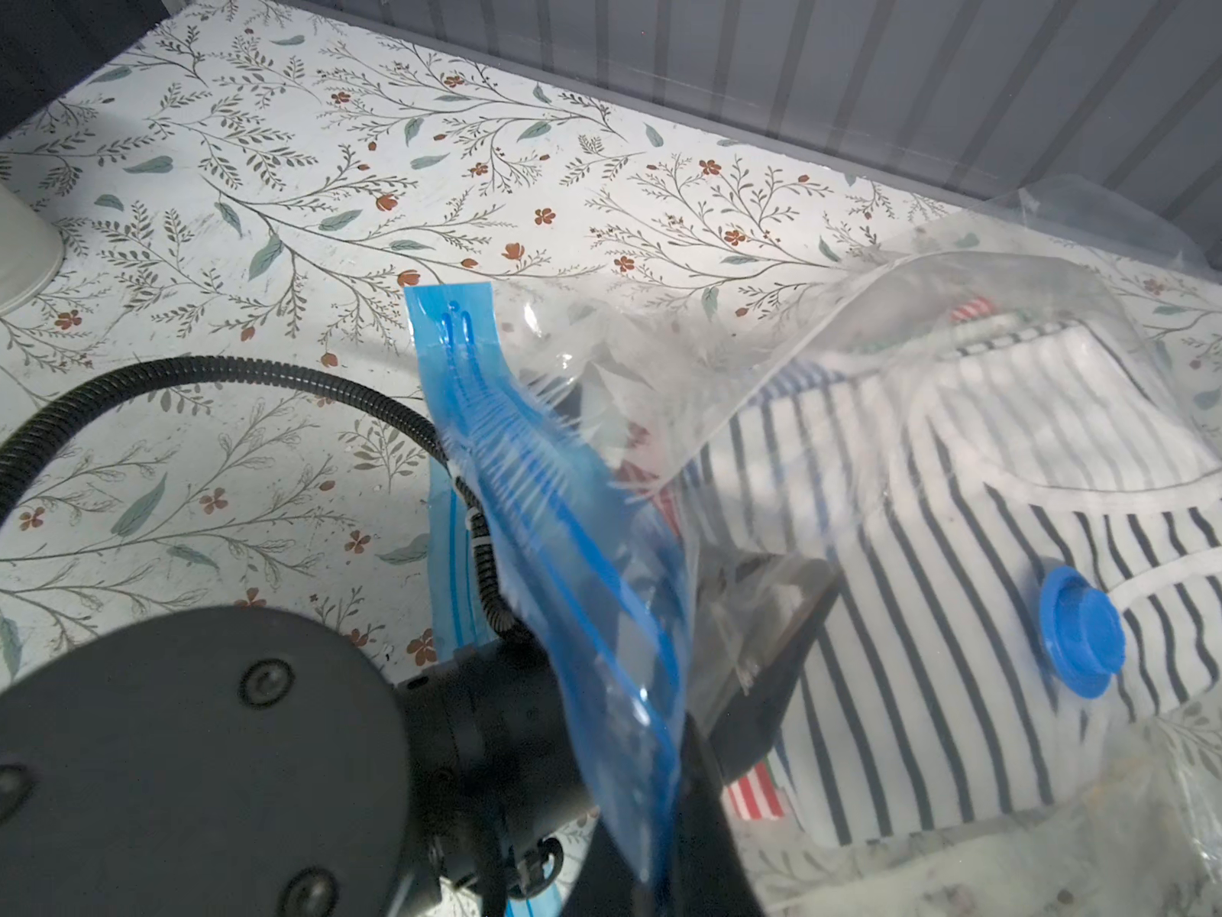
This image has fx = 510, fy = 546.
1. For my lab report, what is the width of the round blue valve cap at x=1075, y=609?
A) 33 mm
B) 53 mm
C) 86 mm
A) 33 mm
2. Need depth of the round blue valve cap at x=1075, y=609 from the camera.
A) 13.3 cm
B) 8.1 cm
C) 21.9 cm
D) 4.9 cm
C) 21.9 cm
